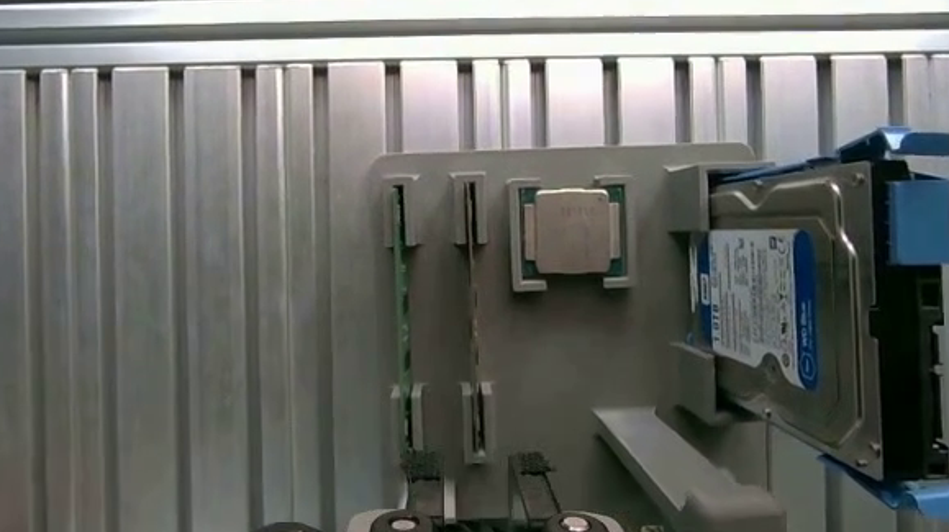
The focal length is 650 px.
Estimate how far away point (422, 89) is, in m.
0.355
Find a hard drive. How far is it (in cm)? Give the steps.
Location: (815, 269)
Edges: (821, 162), (821, 450)
Size in pixels = 450 − 162 = 288 px
Actual size ≈ 10.2 cm
Distance = focal length × actual size ÷ size in pixels = 650 × 10.2 ÷ 288 = 23.0 cm
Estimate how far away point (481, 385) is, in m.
0.340
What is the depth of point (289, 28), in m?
0.357
